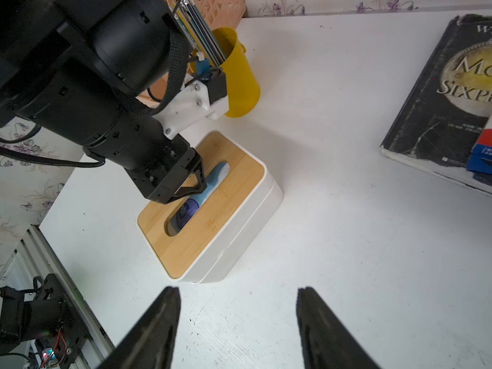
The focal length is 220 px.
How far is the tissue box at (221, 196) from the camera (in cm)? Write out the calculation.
Physical span ≈ 17.4 cm
Edge pixels: (163, 267), (255, 156)
Apparent span = √((255 - 163)² + (267 - 156)²) = 144 px
Distance from the camera = focal length · physical span / apparent span = 220 · 17.4 / 144 = 26.6 cm
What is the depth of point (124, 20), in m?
0.131
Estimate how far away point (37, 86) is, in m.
0.132
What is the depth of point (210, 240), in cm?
25.8
